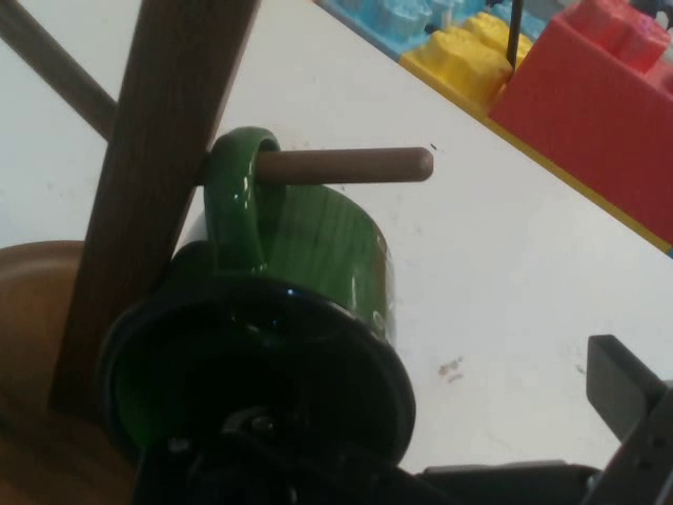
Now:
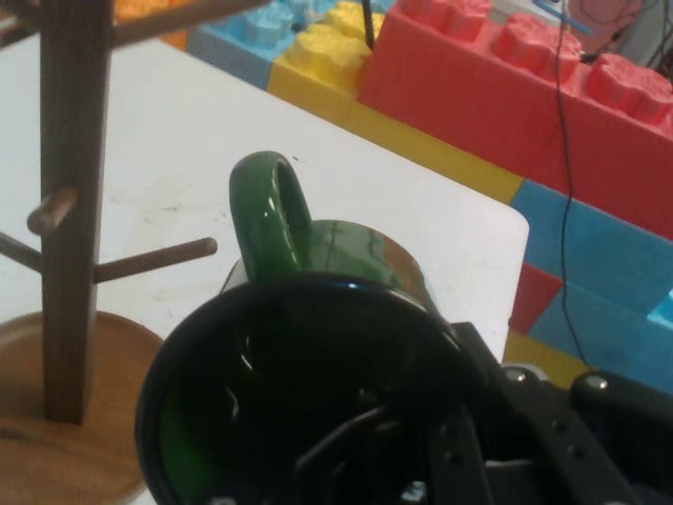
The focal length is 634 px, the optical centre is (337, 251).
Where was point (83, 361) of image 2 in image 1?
hidden
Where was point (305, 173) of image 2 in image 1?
[442, 166]
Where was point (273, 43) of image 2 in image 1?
[405, 37]
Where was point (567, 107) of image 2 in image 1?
out of view
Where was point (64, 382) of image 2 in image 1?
[94, 349]
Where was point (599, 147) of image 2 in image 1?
out of view
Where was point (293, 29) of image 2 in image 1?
[427, 31]
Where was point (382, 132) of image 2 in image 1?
hidden
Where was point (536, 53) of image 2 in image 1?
out of view
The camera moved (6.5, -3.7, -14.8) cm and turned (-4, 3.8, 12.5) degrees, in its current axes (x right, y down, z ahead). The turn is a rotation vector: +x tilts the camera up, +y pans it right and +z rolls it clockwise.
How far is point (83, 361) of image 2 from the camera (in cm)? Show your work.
Match in image 1: hidden, so can't triangulate
Depth ≈ 35.5 cm
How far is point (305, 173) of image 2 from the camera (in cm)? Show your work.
Match in image 1: (442, 166)
Lens distortion: small
With the camera's turn undone = (442, 166) rotated by (4, -3.8, -12.5) degrees = (375, 105)
Shift in x = 375 - 305 = 70 px
Pixels from centre = 375 - 337 = 38 px
Depth = (focal length * move right - pixels from centre * move ahead) / shift = (634 * 6.5 - 38 * (-14.8)) / 70 = (4121 - (-562.4)) / 70 = 4683.4 / 70 = 66.9 cm
